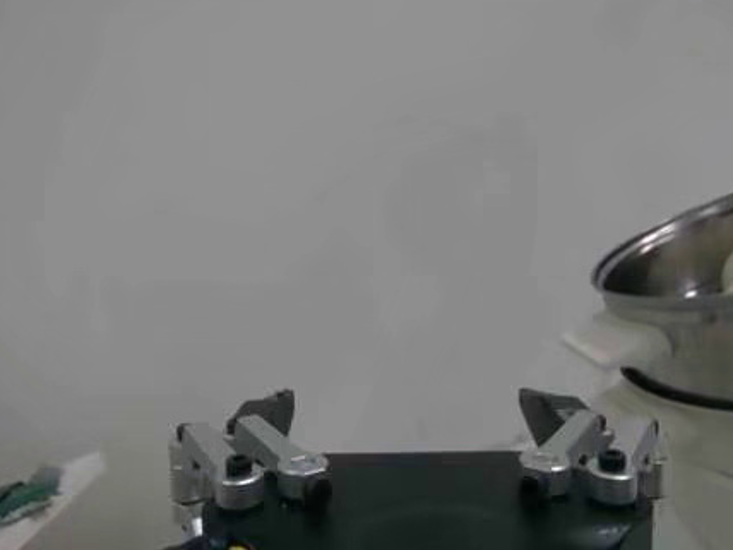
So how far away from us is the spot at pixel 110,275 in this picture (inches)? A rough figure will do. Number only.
27
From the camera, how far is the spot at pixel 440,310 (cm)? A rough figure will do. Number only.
68
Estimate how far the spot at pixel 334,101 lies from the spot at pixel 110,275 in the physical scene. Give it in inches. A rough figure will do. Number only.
13
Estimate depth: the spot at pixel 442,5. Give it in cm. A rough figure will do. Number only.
64
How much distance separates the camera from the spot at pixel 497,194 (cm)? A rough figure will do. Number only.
67
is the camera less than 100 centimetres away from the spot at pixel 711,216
Yes.
